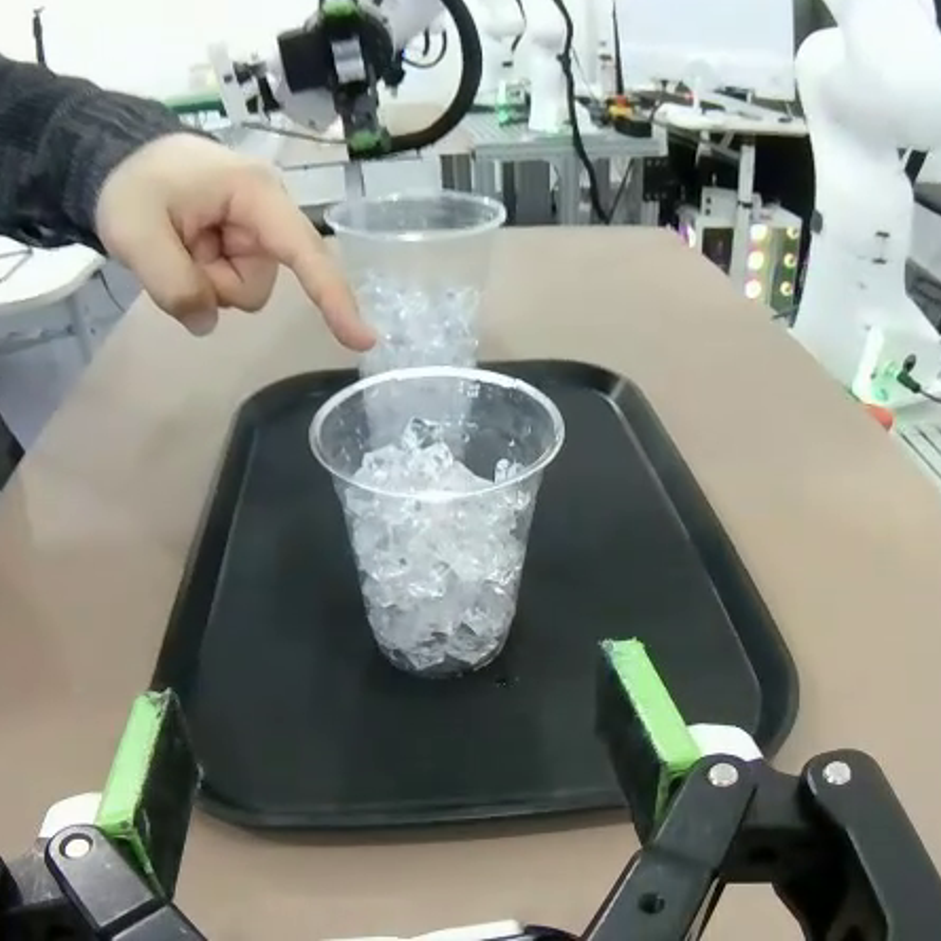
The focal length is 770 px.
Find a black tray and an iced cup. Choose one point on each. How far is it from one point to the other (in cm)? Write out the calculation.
Black tray: at (314, 734), depth ≈ 28.9 cm
Iced cup: at (432, 470), depth ≈ 29.7 cm
Difference in the image plane ≈ 11.5 cm
Depth difference = 29.7 − 28.9 = 0.8 cm
Distance = √(difference in the image plane² + depth difference²) = √(11.5² + 0.8²) = 11.5 cm
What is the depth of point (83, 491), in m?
0.45
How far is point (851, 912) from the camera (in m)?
0.07
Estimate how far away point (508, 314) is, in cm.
62.9
